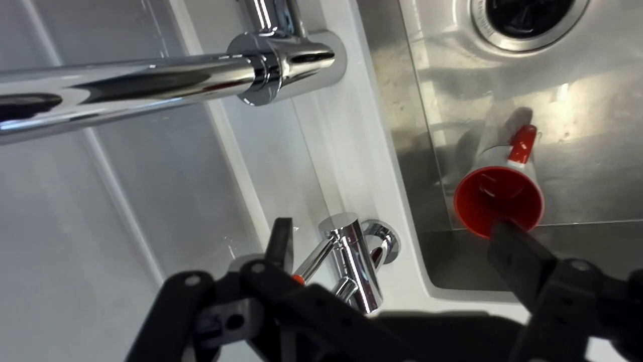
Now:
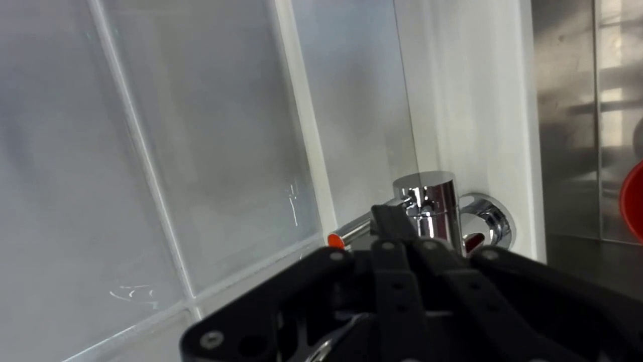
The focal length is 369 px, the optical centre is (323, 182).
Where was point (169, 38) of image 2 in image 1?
[149, 165]
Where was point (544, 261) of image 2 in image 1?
[421, 255]
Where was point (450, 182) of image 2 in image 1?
[356, 221]
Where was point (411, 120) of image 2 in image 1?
[316, 176]
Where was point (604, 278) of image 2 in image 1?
[458, 255]
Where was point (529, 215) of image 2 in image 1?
[405, 228]
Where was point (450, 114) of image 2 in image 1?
[343, 170]
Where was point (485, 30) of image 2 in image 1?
[355, 116]
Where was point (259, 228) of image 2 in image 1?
hidden
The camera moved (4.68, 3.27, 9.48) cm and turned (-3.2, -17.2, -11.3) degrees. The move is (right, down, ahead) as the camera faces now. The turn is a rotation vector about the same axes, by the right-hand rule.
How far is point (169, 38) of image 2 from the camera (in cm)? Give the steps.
In image 1: (149, 165)
Lens distortion: small
With the camera's turn undone = (149, 165) rotated by (3.2, 17.2, 11.3) degrees = (278, 126)
Shift in x = 278 - 169 = 109 px
Pixels from centre = 278 - 323 = -45 px
Depth = (focal length * move right - pixels from centre * move ahead) / shift = (369 * 4.68 - (-45) * 9.48) / 109 = (1726.92 - (-426.6)) / 109 = 2153.52 / 109 = 19.8 cm
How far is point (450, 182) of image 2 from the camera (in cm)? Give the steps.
In image 1: (356, 221)
Lens distortion: small
With the camera's turn undone = (356, 221) rotated by (3.2, 17.2, 11.3) degrees = (466, 220)
Shift in y = 220 - 182 = 38 px
Pixels from centre = 220 - 182 = 38 px
Depth = (focal length * move down - pixels from centre * move ahead) / shift = (369 * 3.27 - 38 * 9.48) / 38 = (1206.63 - 360.24) / 38 = 846.39 / 38 = 22.3 cm
